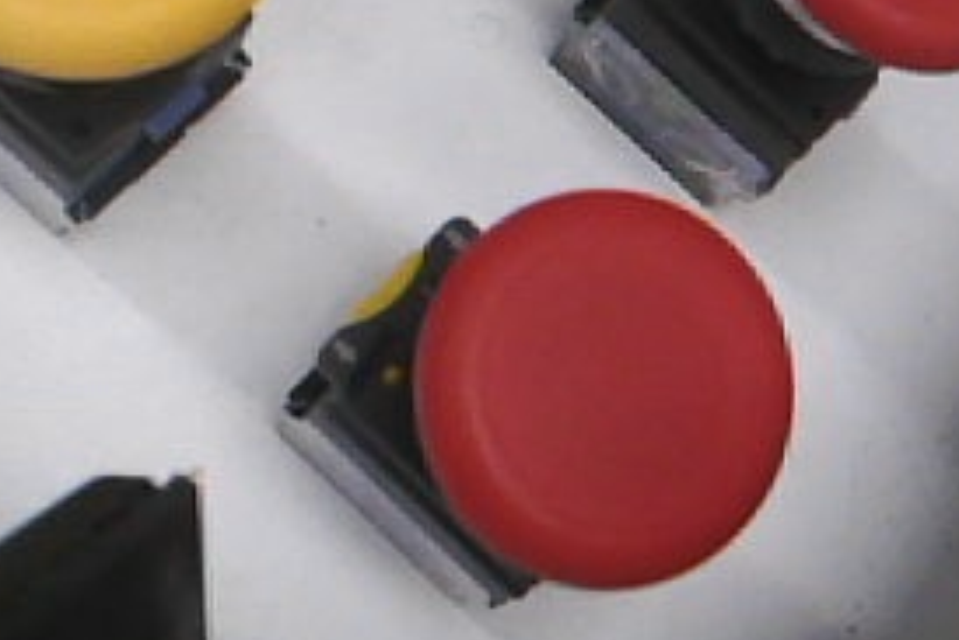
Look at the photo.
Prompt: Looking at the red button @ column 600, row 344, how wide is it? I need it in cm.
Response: 3.7 cm

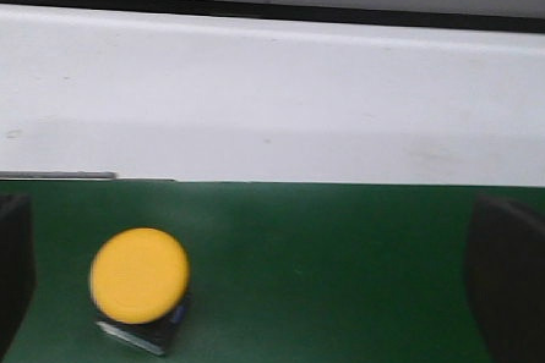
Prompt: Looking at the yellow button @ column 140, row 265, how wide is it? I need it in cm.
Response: 3.9 cm

